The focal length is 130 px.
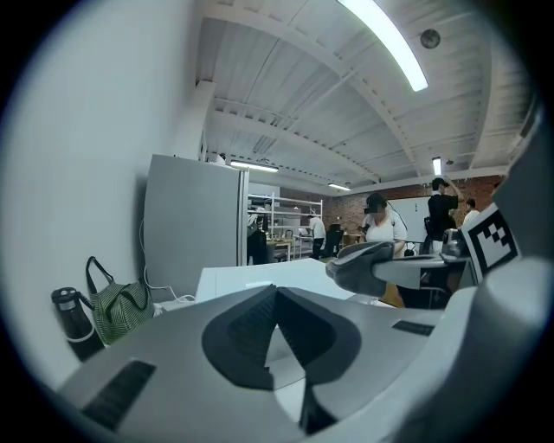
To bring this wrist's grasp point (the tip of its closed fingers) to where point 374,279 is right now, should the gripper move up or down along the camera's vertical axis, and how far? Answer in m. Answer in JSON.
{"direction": "down", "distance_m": 0.041}

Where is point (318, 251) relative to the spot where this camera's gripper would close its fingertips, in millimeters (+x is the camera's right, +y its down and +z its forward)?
(1226, 880, 3629)

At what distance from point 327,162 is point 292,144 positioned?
147.1cm

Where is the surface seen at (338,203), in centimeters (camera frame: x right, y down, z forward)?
(284.5, -76.1, 571.7)

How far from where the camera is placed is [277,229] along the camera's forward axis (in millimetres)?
4735

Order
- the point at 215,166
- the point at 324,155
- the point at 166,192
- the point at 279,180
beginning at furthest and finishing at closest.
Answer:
1. the point at 279,180
2. the point at 324,155
3. the point at 215,166
4. the point at 166,192

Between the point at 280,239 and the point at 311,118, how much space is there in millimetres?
2799

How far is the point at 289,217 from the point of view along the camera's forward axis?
205.80 inches

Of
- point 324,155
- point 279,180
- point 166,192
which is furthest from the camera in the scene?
point 279,180

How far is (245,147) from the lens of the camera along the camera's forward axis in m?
3.286

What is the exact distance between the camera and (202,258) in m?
0.732

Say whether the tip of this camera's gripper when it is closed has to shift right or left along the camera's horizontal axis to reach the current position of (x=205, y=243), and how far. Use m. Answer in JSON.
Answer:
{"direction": "left", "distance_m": 0.453}

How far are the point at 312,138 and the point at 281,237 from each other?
2.633 meters

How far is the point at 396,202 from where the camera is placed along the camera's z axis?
3.920 metres

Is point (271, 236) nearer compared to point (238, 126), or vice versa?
point (238, 126)

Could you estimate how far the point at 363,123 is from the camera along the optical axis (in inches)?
78.29

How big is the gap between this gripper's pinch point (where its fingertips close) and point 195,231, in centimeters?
78.0

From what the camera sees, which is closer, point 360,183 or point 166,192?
point 166,192

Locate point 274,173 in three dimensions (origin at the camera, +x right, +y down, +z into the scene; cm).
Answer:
(-9.9, -172.8, 466.9)

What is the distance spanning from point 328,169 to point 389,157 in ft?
6.681

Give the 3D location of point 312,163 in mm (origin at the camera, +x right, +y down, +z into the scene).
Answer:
(1174, -1899, 4063)

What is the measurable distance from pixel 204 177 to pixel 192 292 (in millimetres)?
731

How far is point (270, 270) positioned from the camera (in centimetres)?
48.0

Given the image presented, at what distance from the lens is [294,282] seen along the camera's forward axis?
39.8cm

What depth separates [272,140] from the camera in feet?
9.678

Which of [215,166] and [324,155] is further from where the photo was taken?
[324,155]

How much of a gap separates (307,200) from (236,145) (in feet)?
11.494
